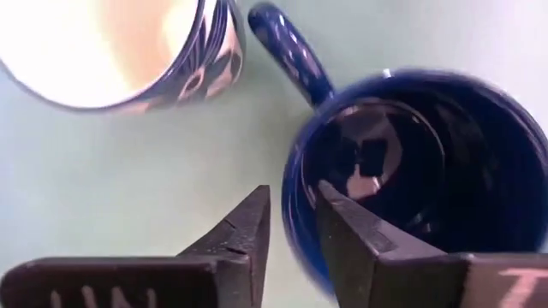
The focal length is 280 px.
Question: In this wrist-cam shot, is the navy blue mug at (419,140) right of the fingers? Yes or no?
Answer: yes

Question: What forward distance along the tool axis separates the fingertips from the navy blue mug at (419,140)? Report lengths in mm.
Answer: About 49 mm.

